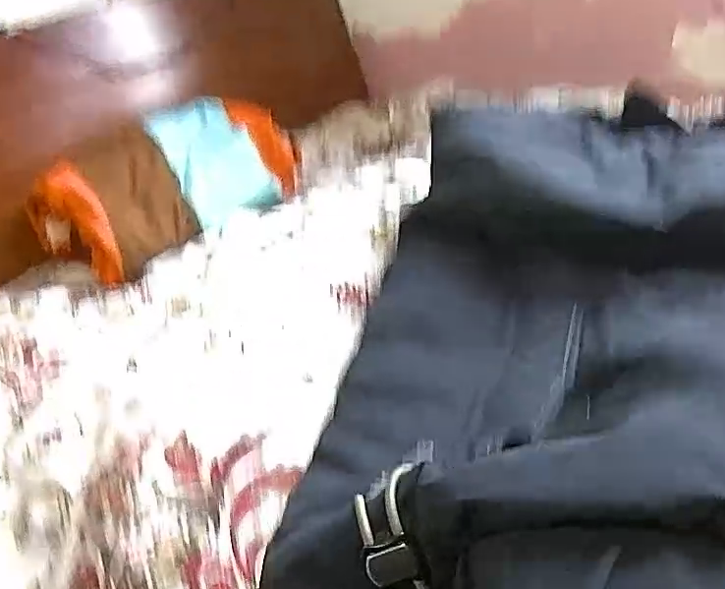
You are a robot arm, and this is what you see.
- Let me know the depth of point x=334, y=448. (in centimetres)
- About 23.6 centimetres.
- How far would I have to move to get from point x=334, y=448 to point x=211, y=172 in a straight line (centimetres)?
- The distance is about 84.5 centimetres.
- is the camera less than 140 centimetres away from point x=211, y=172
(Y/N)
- Y.
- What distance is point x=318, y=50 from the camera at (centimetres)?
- 149.7 centimetres.
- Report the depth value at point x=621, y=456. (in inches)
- It's roughly 3.5 inches from the lens.
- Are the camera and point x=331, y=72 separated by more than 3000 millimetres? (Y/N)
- N.
